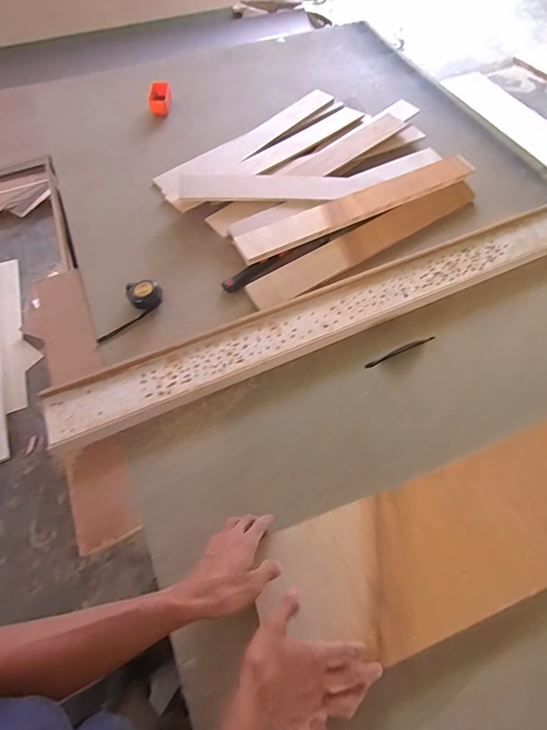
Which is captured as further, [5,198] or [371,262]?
[5,198]

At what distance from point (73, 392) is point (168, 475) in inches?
8.83

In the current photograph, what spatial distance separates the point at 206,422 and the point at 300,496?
199mm

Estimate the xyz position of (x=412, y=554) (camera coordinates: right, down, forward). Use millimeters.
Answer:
(201, 266, 601)

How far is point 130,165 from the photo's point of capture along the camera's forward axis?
1071 millimetres

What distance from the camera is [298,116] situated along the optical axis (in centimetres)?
113.9

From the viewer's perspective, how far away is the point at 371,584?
23.18 inches

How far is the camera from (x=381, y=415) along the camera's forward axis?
71.3 cm

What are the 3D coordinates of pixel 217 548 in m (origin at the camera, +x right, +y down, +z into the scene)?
(-0.068, 0.228, 0.550)

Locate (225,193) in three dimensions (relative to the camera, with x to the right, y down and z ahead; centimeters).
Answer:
(-11.2, -40.6, 93.6)

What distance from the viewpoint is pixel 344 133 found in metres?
1.07

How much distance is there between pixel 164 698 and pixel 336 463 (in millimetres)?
815

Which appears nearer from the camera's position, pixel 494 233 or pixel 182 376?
pixel 182 376

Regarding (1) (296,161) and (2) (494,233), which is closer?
(2) (494,233)

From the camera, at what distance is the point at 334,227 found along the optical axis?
2.884 feet

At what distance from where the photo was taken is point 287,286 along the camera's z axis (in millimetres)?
840

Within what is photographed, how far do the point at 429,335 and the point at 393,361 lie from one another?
97mm

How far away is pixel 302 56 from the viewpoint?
1324 millimetres

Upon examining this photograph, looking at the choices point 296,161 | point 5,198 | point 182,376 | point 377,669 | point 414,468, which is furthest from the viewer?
point 5,198

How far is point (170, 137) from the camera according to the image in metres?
1.11

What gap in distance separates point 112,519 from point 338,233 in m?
0.69

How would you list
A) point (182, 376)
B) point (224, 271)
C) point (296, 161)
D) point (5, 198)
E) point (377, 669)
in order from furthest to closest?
point (5, 198), point (296, 161), point (224, 271), point (182, 376), point (377, 669)

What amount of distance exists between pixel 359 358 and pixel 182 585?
1.504 feet
